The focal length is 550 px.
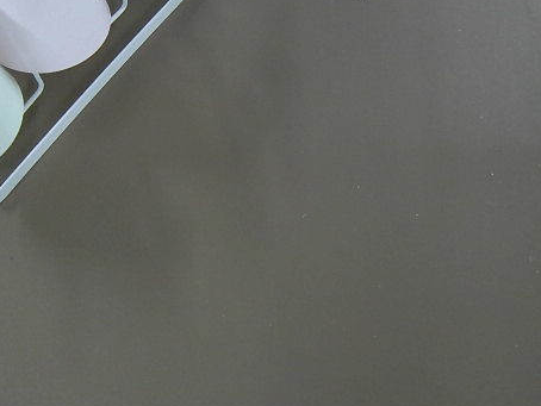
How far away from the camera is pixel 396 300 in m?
0.392

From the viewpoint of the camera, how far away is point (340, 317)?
386 millimetres

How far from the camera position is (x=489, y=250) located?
404 mm

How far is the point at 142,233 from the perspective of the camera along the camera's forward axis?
0.387m

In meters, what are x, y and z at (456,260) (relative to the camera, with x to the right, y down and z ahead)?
(0.136, 0.042, 0.401)

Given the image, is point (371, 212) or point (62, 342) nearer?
point (62, 342)

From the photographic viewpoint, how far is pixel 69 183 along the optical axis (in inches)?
15.37

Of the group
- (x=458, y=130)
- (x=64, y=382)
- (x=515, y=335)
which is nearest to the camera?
(x=64, y=382)

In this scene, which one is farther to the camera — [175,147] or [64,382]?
[175,147]

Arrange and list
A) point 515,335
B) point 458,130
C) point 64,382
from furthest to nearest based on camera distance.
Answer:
point 458,130, point 515,335, point 64,382

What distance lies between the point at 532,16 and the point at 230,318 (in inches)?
13.48

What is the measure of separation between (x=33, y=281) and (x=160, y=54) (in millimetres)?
185

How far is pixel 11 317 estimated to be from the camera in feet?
1.213

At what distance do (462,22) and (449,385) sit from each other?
0.920 ft

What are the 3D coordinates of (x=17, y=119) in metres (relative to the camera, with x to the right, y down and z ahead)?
(-0.139, -0.046, 0.308)

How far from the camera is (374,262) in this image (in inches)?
15.58

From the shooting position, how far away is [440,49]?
434 millimetres

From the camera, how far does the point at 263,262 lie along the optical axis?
39.0cm

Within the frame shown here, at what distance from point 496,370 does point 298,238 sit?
0.167 m

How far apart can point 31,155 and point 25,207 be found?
36 mm

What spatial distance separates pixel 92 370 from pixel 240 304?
0.105 metres

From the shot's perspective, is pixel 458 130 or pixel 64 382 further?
pixel 458 130

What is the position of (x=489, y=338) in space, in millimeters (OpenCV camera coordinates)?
(155, 97, 391)
